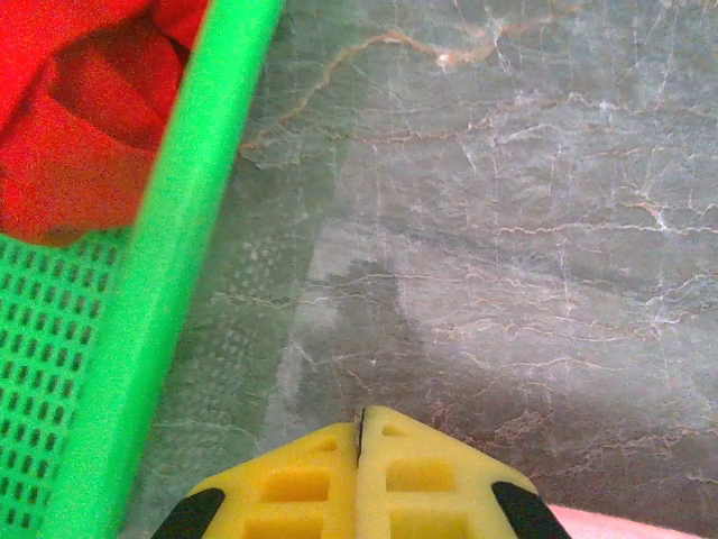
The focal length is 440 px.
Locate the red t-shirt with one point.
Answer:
[67,113]

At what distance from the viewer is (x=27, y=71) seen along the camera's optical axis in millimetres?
129

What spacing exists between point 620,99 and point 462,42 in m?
0.073

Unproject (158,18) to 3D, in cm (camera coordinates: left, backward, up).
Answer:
(6.4, -14.4, 8.3)

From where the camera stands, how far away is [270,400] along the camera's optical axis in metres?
0.188

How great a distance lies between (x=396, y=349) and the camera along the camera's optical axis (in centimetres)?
18.8

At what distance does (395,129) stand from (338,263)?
6.3 centimetres

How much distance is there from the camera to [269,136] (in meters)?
0.192

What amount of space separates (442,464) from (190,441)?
0.151m

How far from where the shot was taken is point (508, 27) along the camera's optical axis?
0.192 m

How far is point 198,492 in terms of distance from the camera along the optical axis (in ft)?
0.211

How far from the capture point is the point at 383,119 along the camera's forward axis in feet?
0.629

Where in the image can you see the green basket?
[180,248]

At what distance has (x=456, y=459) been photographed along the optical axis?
71mm

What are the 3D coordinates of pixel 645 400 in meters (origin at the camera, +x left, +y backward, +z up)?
(-0.123, -0.184, -0.055)

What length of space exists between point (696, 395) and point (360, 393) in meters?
0.141
